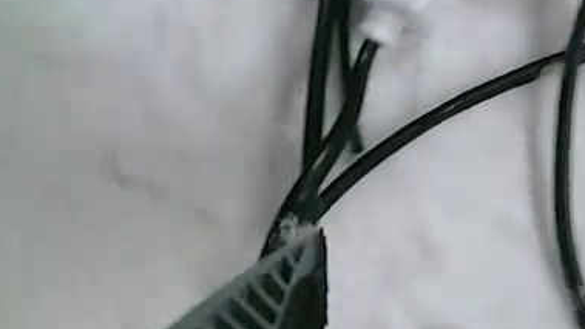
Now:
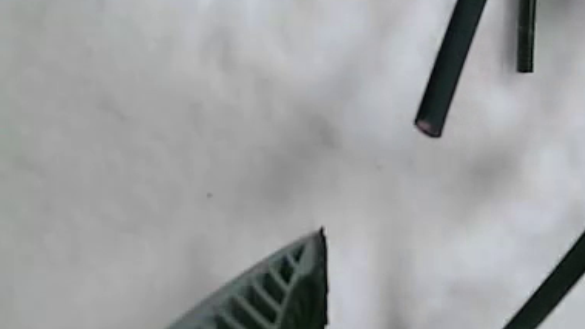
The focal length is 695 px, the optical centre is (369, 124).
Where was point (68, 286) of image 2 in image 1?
out of view
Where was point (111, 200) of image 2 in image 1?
[40, 315]
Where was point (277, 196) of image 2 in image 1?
[173, 287]
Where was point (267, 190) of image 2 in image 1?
[164, 283]
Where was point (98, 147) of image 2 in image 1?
[22, 274]
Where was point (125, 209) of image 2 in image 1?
[52, 320]
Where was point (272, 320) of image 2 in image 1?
on the gripper
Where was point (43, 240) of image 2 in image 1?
out of view
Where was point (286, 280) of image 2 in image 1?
on the gripper
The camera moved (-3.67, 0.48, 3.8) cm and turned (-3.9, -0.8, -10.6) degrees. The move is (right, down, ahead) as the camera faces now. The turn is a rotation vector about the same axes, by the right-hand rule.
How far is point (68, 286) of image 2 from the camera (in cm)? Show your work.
In image 1: out of view, so can't triangulate
Estimated depth ≈ 16.2 cm
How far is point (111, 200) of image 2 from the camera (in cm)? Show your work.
In image 1: (40, 315)
Lens distortion: small
With the camera's turn undone = (40, 315) rotated by (3.9, 0.8, 10.6) degrees = (31, 203)
Shift in x = 31 − 111 = -80 px
Pixels from centre = 31 − 369 = -338 px
Depth = (focal length × move right − pixels from centre × move ahead) / shift = (695 × (-3.67) − (-338) × 3.8) / (-80) = (-2550.65 − (-1284.4)) / (-80) = -1266.25 / (-80) = 15.8 cm
